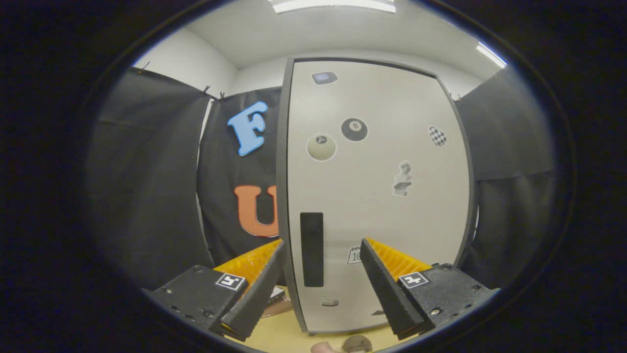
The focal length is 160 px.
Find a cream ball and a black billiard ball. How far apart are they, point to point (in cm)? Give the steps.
Cream ball: pixel (322, 147), depth: about 24.0 cm
Black billiard ball: pixel (354, 129), depth: about 23.8 cm
Offset across the image: about 6.2 cm
Depth offset = 24.0 - 23.8 = 0.2 cm
Straight-line distance = sqrt(offset across the image^2 + depth offset^2) = sqrt(6.2^2 + 0.2^2) = 6.2 cm
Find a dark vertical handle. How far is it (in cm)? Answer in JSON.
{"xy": [312, 249], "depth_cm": 23.1}
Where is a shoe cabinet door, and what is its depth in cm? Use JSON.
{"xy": [377, 196], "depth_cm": 23.3}
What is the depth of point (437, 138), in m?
0.23
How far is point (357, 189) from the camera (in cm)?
23.4
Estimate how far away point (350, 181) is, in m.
0.23
